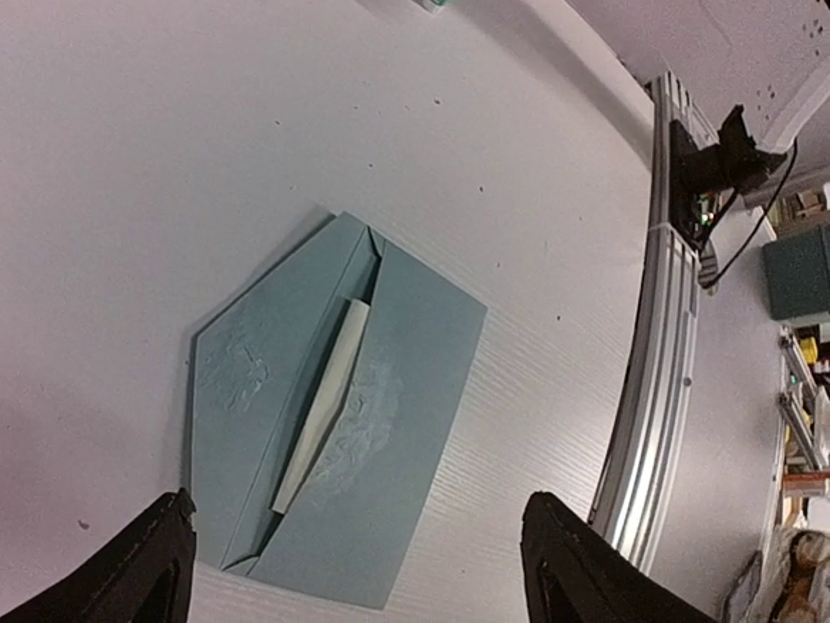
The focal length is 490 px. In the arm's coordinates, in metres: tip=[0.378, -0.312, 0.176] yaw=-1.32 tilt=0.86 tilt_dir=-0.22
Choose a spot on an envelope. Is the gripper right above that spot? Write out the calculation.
Envelope: pixel (338, 544)
Spot straight below the gripper: (214, 458)
Offset right in the picture: about 0.072 m
Offset up in the picture: about -0.052 m
Picture right, in the arm's axes = (cos(yaw), sin(yaw)) = (cos(-1.32), sin(-1.32)) = (0.248, -0.969)
Picture up, in the arm's axes = (-sin(yaw), cos(yaw)) = (0.969, 0.248)
Move = offset right * picture right + offset up * picture up = 0.072 * (0.248, -0.969) + (-0.052) * (0.969, 0.248) = (-0.033, -0.083) m
Goal = tip + move = (0.378, -0.312) + (-0.033, -0.083) = (0.345, -0.395) m
Distance to move = sqrt((-0.033)^2 + (-0.083)^2) = 0.089 m
Lined up (within 0.02 m)? 0.089 >= 0.02, so no
